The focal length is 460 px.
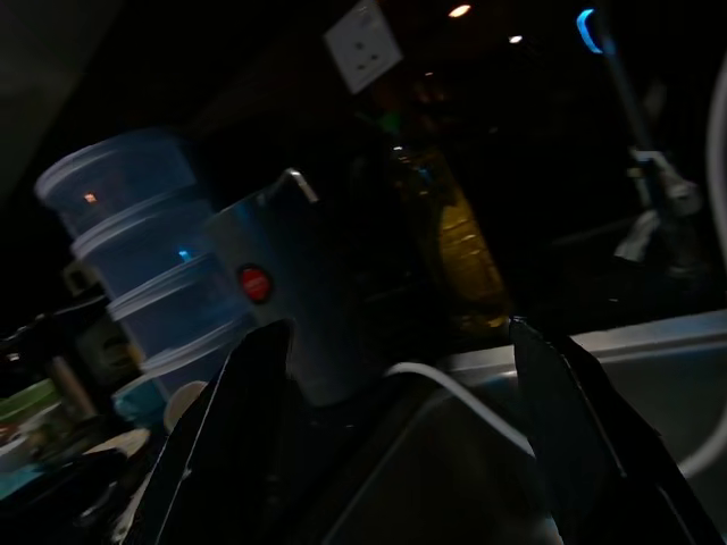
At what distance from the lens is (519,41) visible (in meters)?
0.451

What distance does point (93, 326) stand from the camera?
85.4 cm

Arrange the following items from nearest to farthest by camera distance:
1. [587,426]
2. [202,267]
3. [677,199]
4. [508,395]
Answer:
[587,426] < [677,199] < [508,395] < [202,267]

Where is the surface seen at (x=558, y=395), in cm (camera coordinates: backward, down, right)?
(-8.1, 2.4, 3.5)

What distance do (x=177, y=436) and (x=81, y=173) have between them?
648 mm

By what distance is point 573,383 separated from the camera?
7.7 cm

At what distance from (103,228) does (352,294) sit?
1.203ft

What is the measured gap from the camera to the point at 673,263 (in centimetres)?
40.5

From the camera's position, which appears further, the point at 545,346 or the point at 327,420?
the point at 327,420

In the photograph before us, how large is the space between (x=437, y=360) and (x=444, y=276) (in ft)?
0.320

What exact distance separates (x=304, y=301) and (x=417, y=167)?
0.611ft

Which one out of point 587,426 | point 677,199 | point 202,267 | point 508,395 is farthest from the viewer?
point 202,267

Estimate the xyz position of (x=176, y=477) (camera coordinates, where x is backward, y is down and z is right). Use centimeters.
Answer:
(-6.2, 3.0, -2.6)

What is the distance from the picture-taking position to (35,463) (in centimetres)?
80.9

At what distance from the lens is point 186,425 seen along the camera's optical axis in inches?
2.78

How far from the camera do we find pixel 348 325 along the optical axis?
48.2 centimetres

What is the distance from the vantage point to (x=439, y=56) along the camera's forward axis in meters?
0.501

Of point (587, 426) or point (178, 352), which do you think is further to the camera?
point (178, 352)

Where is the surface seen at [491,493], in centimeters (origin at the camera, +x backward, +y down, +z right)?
(-45.1, 23.2, 12.9)

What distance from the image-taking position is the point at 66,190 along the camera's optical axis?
0.613m

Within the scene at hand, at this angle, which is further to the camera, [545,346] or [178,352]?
[178,352]

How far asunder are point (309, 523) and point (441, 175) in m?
0.347

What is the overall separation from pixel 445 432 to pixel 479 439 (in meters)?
0.034
